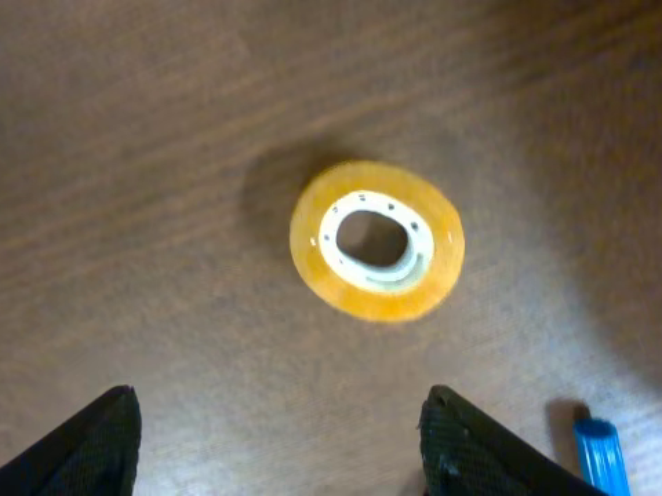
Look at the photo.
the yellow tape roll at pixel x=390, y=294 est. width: 58 mm.
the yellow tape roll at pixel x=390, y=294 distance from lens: 151 mm.
